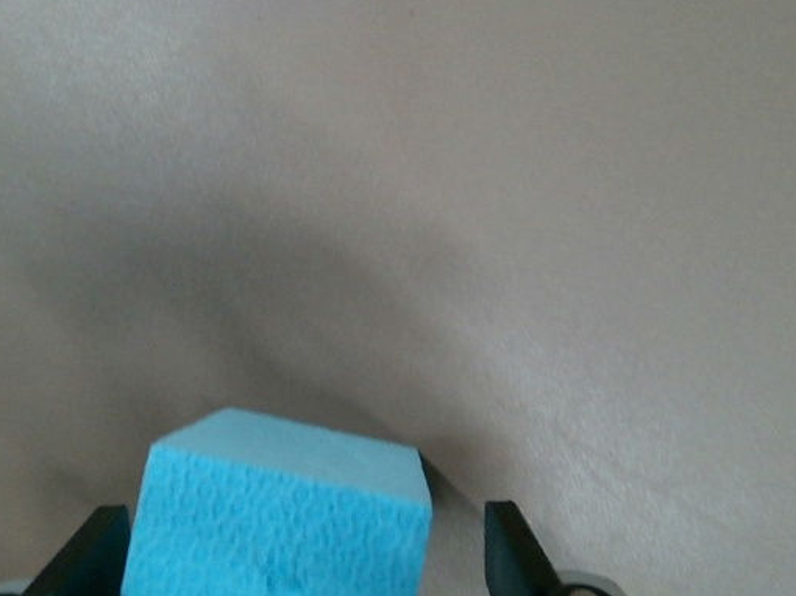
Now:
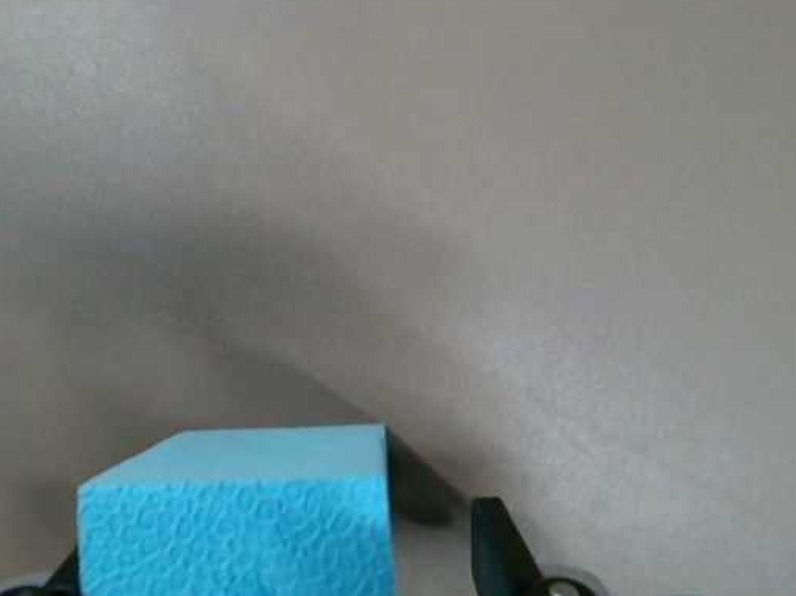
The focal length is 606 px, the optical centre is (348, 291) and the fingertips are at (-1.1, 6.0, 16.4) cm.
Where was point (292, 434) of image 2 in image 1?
[334, 438]
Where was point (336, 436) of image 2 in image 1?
[377, 450]
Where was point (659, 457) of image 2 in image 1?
[677, 498]
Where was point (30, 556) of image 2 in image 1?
[39, 543]
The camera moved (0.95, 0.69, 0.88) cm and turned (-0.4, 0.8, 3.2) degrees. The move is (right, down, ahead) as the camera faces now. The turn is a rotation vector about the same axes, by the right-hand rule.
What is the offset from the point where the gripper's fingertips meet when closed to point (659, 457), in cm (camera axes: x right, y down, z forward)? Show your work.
In image 1: (677, 498)
Lens distortion: small
With the camera's turn undone = (677, 498) rotated by (0.4, -0.8, -3.2) degrees = (676, 473)
Parallax in x = 676 - 659 = 17 px
Pixels from centre = 676 - 348 = 328 px
Depth = (focal length * move right - pixels from centre * move ahead) / parallax = (606 * 0.95 - 328 * 0.88) / 17 = (575.7 - 288.64) / 17 = 287.06 / 17 = 16.9 cm
Right of the camera = (x - centre x) * depth / focal length = (659 - 348) * 16.9 / 606 = 8.7 cm
Down from the camera = (y - centre y) * depth / focal length = (457 - 291) * 16.9 / 606 = 4.6 cm
Offset = (right, down, depth) - fingertips = (8.7, 4.6, 16.9) - (-1.1, 6.0, 16.4) = (9.8, -1.4, 0.5) cm
Would closing now pinch that exact spot? no
